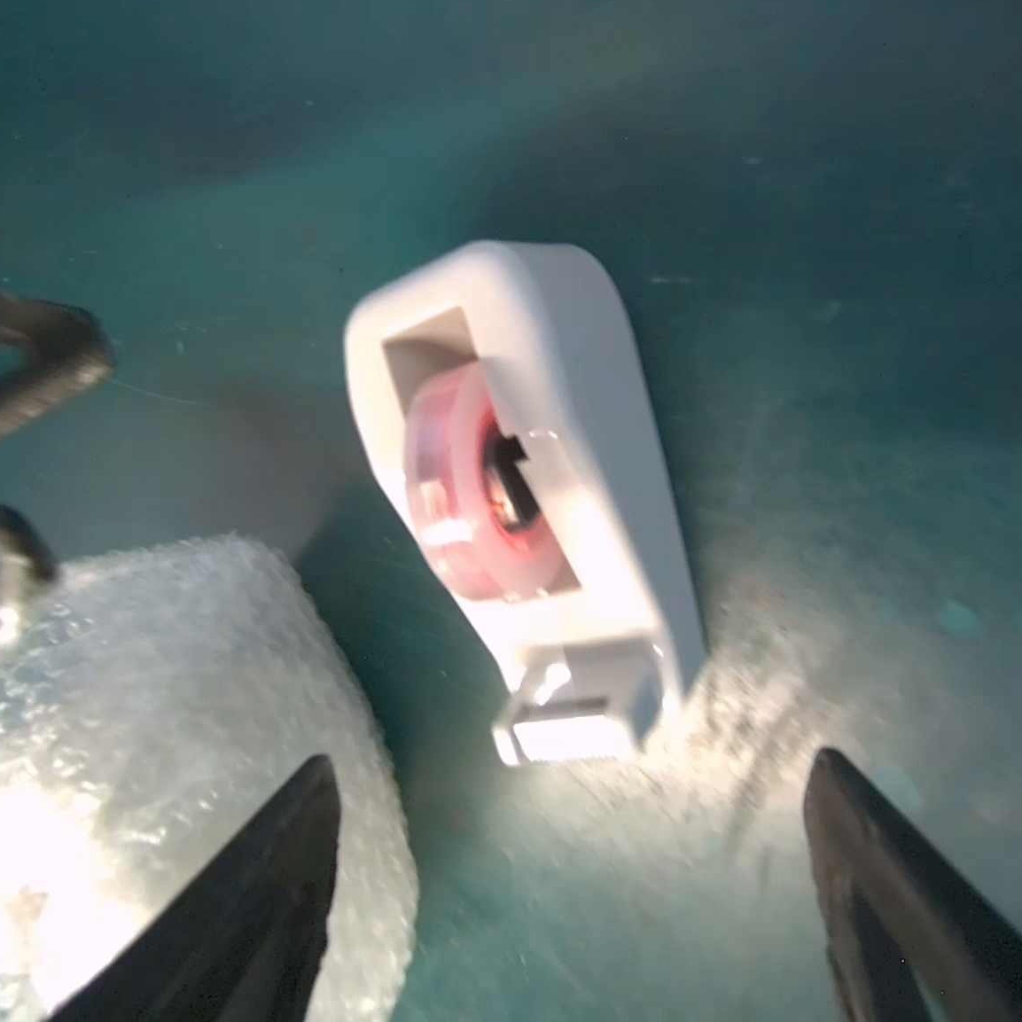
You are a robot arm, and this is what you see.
Width-wise, the white tape dispenser near (501, 410) comes in at 2.6 inches.
The span of the white tape dispenser near (501, 410) along its longest direction is 4.4 inches.
